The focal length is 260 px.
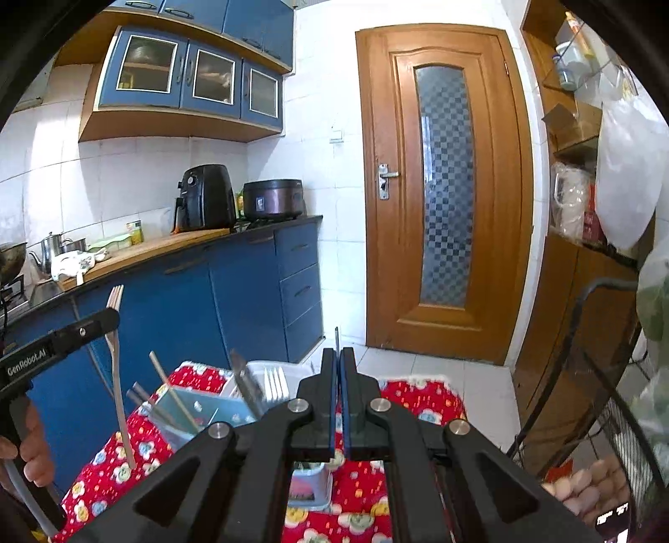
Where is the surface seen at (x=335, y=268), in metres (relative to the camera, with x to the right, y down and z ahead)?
(-0.003, -0.124, 1.486)

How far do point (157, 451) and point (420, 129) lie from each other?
4.755ft

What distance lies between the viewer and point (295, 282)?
1295mm

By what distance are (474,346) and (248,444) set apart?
147.5 cm

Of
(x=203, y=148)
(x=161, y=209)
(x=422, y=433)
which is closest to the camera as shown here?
(x=422, y=433)

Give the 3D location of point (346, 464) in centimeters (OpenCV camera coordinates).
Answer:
(1.5, 23.8, 29.3)

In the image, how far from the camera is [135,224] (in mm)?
826

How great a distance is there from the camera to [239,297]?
930 mm

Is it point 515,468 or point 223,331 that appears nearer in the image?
point 515,468

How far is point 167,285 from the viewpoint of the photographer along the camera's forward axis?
2.072ft

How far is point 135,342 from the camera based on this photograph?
537 millimetres

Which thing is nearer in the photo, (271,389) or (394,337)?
(271,389)

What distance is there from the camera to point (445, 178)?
3.499 ft

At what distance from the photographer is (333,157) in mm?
1258

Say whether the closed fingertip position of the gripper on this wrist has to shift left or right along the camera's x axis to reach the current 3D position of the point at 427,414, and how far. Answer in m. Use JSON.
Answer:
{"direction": "right", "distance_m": 0.145}

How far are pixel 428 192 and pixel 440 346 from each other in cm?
83.8

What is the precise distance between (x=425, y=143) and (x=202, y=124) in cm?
106.5

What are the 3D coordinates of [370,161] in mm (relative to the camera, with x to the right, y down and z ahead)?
(174, -650, 1166)

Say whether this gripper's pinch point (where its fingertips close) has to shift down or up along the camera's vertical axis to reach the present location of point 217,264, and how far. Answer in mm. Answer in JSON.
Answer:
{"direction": "up", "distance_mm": 124}

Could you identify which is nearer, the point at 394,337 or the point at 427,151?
the point at 427,151

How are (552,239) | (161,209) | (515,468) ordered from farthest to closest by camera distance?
(161,209) > (552,239) > (515,468)

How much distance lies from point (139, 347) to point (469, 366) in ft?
5.008

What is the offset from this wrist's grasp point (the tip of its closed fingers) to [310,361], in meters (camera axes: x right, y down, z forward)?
(-0.147, 0.376, 1.322)

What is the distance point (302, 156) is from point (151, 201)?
86.2cm

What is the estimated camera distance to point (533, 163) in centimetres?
83.9

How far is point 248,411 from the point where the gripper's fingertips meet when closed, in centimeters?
17.6

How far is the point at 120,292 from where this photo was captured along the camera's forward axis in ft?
0.521
